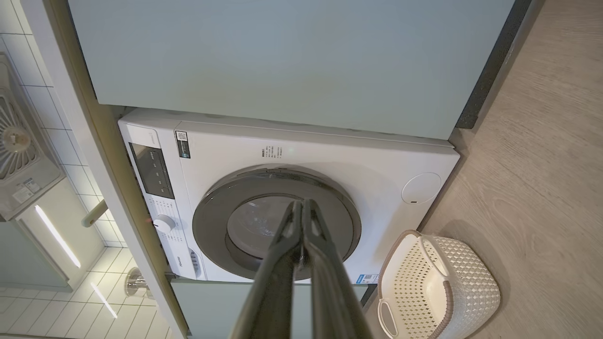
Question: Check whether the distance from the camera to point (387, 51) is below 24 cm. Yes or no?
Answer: no

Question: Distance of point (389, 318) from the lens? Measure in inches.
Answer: 25.9 in

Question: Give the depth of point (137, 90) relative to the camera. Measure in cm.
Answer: 45.8 cm

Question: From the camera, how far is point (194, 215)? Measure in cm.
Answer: 61.5 cm

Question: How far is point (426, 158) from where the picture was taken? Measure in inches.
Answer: 23.2 in

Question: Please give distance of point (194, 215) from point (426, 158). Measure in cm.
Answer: 63.0 cm

